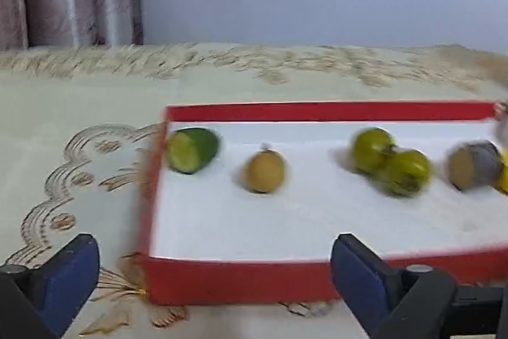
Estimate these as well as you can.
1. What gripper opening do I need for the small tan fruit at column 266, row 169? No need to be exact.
1in
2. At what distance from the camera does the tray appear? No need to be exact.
12in
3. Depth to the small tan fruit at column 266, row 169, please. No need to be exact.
13in
